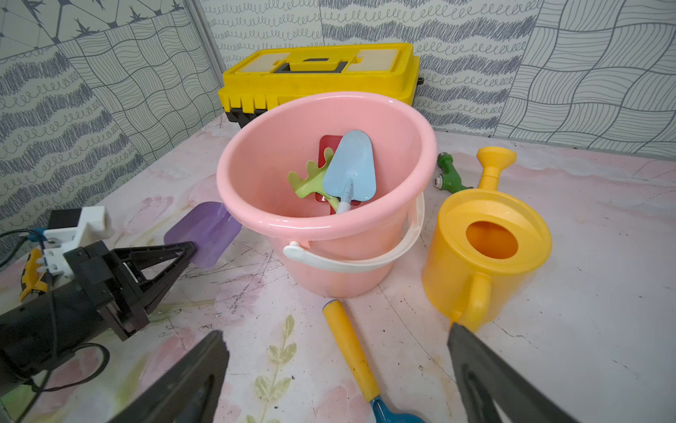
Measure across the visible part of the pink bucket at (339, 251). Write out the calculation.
Actual size ~ 22.7 cm
Edges: (272, 109), (408, 249)
Size in the image = sqrt((408 - 272)**2 + (249 - 109)**2) = 195 px
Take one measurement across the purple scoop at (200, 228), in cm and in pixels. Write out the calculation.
Actual size ~ 7.3 cm
Edges: (184, 216), (226, 248)
Size in the image = sqrt((226 - 184)**2 + (248 - 216)**2) = 53 px
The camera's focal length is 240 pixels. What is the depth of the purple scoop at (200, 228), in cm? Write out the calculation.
Depth = focal length * actual size / size in the image = 240 * 7.3 / 53 = 33.1 cm
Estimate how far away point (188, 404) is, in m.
0.076
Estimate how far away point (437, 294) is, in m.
0.279
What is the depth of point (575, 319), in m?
0.272
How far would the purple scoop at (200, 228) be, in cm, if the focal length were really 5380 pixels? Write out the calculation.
Depth = focal length * actual size / size in the image = 5380 * 7.3 / 53 = 741.0 cm
